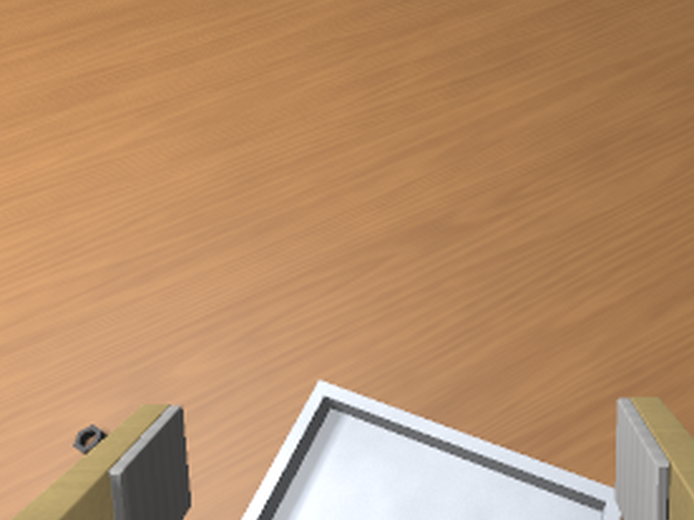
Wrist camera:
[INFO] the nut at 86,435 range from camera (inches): 13.7
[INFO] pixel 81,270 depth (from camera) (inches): 17.0
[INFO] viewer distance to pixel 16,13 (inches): 27.7
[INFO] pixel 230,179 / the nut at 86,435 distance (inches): 7.7
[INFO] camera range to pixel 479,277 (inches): 14.1
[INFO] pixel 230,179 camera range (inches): 18.1
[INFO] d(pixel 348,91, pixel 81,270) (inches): 9.7
